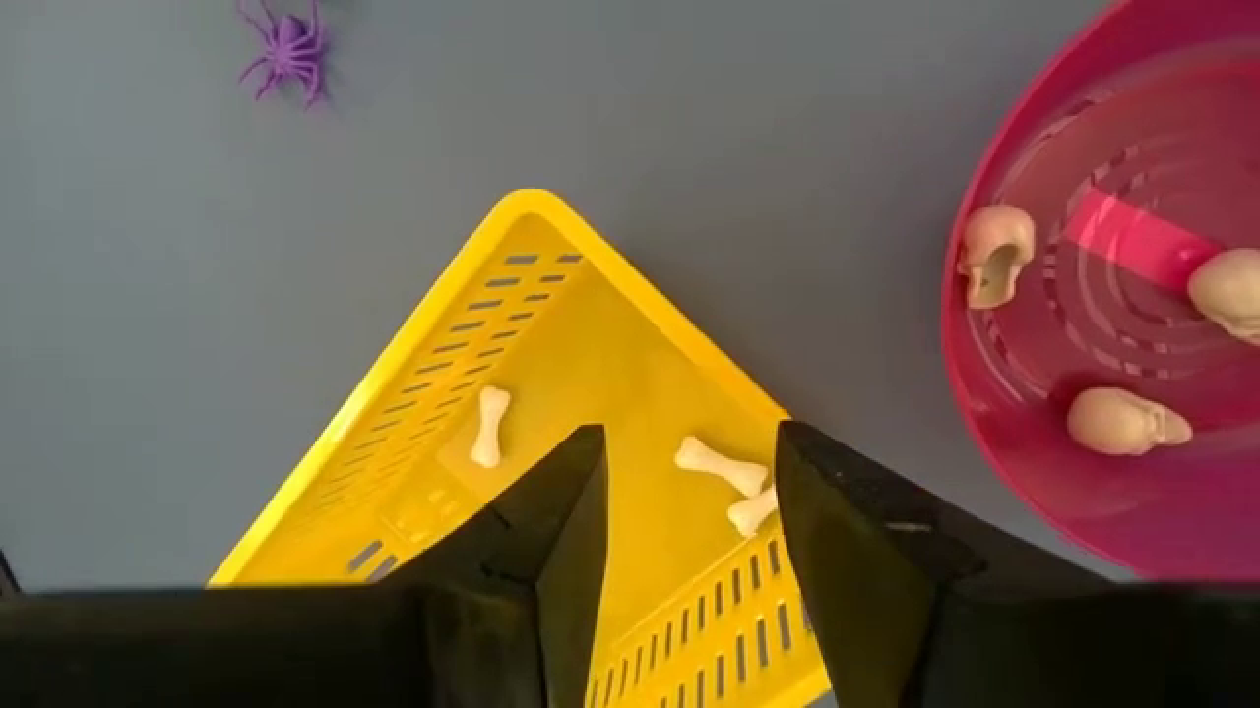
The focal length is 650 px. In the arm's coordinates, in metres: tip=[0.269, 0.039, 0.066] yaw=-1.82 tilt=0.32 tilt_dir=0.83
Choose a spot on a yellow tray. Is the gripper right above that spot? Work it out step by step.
Yellow tray: pixel (540, 321)
Going straight down, the gripper lands at: (745, 369)
Offset right in the picture ≈ -0.057 m
Offset up in the picture ≈ 0.011 m
Picture right, in the arm's axes = (cos(yaw), sin(yaw)) = (cos(-1.82), sin(-1.82)) = (-0.247, -0.969)
Picture up, in the arm's axes = (-sin(yaw), cos(yaw)) = (0.969, -0.247)
Move = offset right × picture right + offset up × picture up = -0.057 × (-0.247, -0.969) + 0.011 × (0.969, -0.247) = (0.025, 0.053) m
Goal = tip + move = (0.269, 0.039) + (0.025, 0.053) = (0.294, 0.092) m
Length of the move = √(0.025² + 0.053²) = 0.059 m
Lined up (within 0.02 m)? 0.059 ≥ 0.02, so no
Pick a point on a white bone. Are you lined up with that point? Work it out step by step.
White bone: pixel (697, 459)
Going straight down, the gripper lands at: (745, 369)
Offset right in the picture ≈ -0.011 m
Offset up in the picture ≈ -0.025 m
Picture right, in the arm's axes = (cos(yaw), sin(yaw)) = (cos(-1.82), sin(-1.82)) = (-0.247, -0.969)
Picture up, in the arm's axes = (-sin(yaw), cos(yaw)) = (0.969, -0.247)
Move = offset right × picture right + offset up × picture up = -0.011 × (-0.247, -0.969) + (-0.025) × (0.969, -0.247) = (-0.022, 0.017) m
Goal = tip + move = (0.269, 0.039) + (-0.022, 0.017) = (0.247, 0.056) m
Length of the move = √((-0.022)² + 0.017²) = 0.028 m
Lined up (within 0.02 m)? 0.028 ≥ 0.02, so no
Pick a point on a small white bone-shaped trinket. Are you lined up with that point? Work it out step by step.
Small white bone-shaped trinket: pixel (751, 512)
Going straight down, the gripper lands at: (745, 369)
Offset right in the picture ≈ 0.004 m
Offset up in the picture ≈ -0.039 m
Picture right, in the arm's axes = (cos(yaw), sin(yaw)) = (cos(-1.82), sin(-1.82)) = (-0.247, -0.969)
Picture up, in the arm's axes = (-sin(yaw), cos(yaw)) = (0.969, -0.247)
Move = offset right × picture right + offset up × picture up = 0.004 × (-0.247, -0.969) + (-0.039) × (0.969, -0.247) = (-0.039, 0.006) m
Goal = tip + move = (0.269, 0.039) + (-0.039, 0.006) = (0.230, 0.045) m
Length of the move = √((-0.039)² + 0.006²) = 0.039 m
Lined up (within 0.02 m)? 0.039 ≥ 0.02, so no
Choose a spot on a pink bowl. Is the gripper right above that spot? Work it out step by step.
Pink bowl: pixel (1123, 156)
Going straight down, the gripper lands at: (745, 369)
Offset right in the picture ≈ 0.081 m
Offset up in the picture ≈ 0.054 m
Picture right, in the arm's axes = (cos(yaw), sin(yaw)) = (cos(-1.82), sin(-1.82)) = (-0.247, -0.969)
Picture up, in the arm's axes = (-sin(yaw), cos(yaw)) = (0.969, -0.247)
Move = offset right × picture right + offset up × picture up = 0.081 × (-0.247, -0.969) + 0.054 × (0.969, -0.247) = (0.032, -0.092) m
Goal = tip + move = (0.269, 0.039) + (0.032, -0.092) = (0.301, -0.053) m
Length of the move = √(0.032² + (-0.092)²) = 0.097 m
Lined up (within 0.02 m)? 0.097 ≥ 0.02, so no
